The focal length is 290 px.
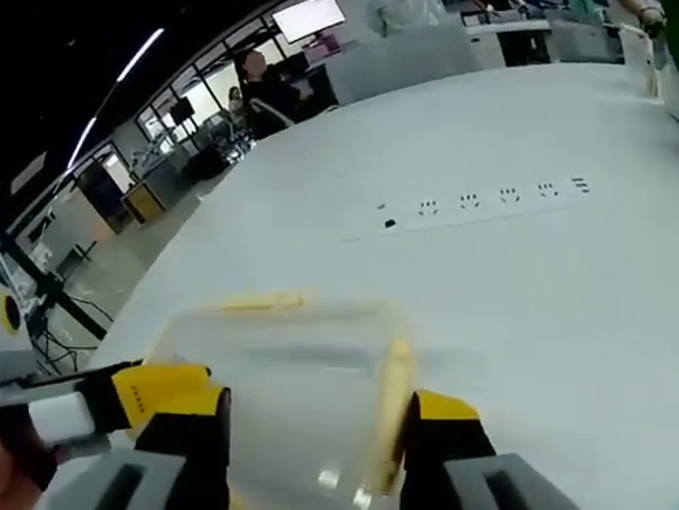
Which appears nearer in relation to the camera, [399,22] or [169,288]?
[169,288]

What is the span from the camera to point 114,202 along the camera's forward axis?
4.20 m

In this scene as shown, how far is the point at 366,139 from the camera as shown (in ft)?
1.64

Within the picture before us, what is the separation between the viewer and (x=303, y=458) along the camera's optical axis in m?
0.14

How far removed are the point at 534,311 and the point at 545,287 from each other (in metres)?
0.02

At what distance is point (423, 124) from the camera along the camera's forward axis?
1.482 feet

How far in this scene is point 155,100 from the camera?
157.44 inches

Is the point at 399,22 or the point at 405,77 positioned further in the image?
the point at 399,22

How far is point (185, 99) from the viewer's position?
3426 mm

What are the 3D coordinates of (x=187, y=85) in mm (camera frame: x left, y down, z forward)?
(2678, -3085, 4022)

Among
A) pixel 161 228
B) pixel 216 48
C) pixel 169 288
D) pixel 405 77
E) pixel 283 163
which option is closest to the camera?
pixel 169 288

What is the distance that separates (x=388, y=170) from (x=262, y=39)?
203.70 inches

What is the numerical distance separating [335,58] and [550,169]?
2.358 ft

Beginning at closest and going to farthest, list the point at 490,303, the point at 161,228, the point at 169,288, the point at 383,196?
the point at 490,303 < the point at 383,196 < the point at 169,288 < the point at 161,228

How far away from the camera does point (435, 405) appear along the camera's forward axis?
0.09 meters

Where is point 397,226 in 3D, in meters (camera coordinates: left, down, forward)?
(-0.057, -0.028, 0.282)

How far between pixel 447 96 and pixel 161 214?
4620 millimetres

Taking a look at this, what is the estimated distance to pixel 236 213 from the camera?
0.50 metres

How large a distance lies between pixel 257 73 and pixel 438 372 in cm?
188.9

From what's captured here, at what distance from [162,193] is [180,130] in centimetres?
122.8

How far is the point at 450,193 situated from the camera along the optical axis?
0.28m

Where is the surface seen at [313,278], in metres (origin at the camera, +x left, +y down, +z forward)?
(0.025, 0.023, 0.278)

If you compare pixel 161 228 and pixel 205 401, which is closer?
pixel 205 401
